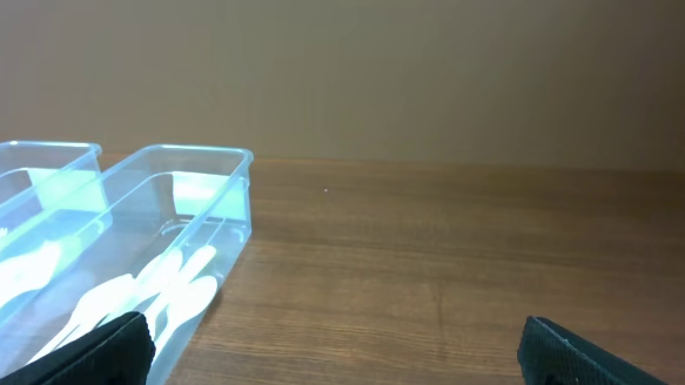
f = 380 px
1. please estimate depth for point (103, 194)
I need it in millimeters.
370 millimeters.
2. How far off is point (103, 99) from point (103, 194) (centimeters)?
32.9 centimeters.
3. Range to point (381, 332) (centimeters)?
32.5 centimeters.
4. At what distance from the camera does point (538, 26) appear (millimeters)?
516 millimeters.
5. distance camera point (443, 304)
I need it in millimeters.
355 millimeters.
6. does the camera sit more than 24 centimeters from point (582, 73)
Yes.
